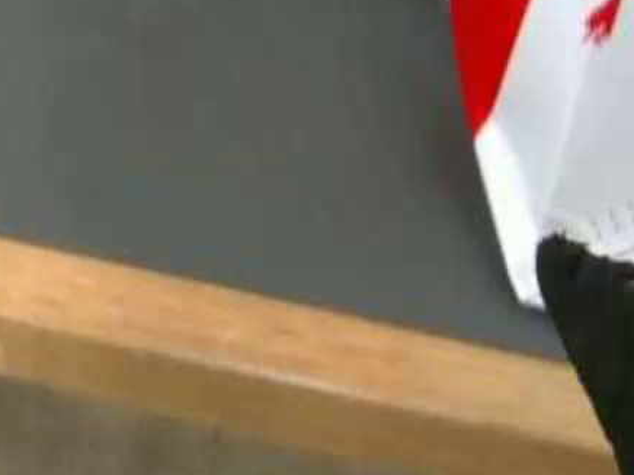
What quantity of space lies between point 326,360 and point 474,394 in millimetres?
44

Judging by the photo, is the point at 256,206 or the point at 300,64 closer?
the point at 256,206

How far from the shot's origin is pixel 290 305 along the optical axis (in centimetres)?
23.1

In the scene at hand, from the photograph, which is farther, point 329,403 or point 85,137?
point 85,137

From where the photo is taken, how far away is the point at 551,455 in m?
0.22

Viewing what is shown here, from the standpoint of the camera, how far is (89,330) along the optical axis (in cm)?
21.4

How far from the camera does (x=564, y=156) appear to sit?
0.22m

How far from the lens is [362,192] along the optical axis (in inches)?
10.72

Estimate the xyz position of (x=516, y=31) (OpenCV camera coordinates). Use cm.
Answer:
(5.9, -4.7, 23.1)

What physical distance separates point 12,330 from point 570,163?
17.3cm

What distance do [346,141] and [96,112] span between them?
10.3 centimetres

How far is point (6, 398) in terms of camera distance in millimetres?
1134

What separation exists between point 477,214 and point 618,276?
0.16 meters

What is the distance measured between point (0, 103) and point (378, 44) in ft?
0.57

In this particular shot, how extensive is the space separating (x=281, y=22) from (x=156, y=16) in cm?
6.2

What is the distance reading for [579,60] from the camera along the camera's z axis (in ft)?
0.69

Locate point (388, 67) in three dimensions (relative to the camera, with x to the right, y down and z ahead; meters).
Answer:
(0.031, -0.057, 0.336)

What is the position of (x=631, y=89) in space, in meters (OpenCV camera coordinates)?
(0.084, -0.030, 0.210)

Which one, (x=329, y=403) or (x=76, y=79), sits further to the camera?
(x=76, y=79)

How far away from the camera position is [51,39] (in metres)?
0.32

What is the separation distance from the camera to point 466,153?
0.964ft
